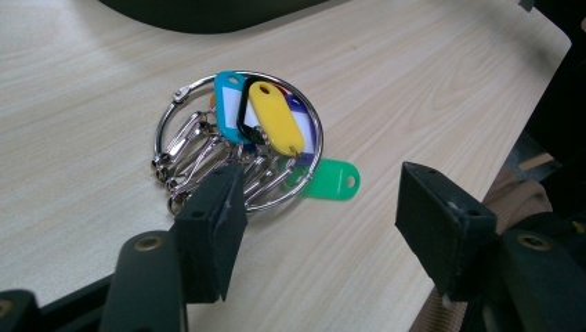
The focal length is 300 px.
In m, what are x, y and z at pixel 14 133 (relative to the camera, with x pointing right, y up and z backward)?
(-0.123, 0.014, -0.131)

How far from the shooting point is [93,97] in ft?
0.495

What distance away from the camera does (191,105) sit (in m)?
0.168

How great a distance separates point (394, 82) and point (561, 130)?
1.291 metres

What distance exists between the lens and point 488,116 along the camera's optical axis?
26.5 cm

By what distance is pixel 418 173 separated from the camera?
93 millimetres

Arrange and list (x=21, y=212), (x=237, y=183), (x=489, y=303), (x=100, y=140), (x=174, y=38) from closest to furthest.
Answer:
(x=489, y=303), (x=237, y=183), (x=21, y=212), (x=100, y=140), (x=174, y=38)

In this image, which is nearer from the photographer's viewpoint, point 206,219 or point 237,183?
point 206,219

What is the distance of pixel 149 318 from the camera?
4.8 cm

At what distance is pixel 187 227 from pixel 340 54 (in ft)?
0.670

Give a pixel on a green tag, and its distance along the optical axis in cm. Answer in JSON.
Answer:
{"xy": [332, 181], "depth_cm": 16.8}

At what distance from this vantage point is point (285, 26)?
22.7 centimetres

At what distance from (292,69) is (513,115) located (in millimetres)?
221

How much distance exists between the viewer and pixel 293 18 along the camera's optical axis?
23.5 centimetres

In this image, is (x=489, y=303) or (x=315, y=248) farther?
(x=315, y=248)

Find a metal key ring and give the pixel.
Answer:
(319, 139)

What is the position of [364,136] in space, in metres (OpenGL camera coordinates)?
(0.048, 0.020, -0.202)

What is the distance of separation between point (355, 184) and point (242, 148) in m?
0.070

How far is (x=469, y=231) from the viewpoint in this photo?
0.070 metres
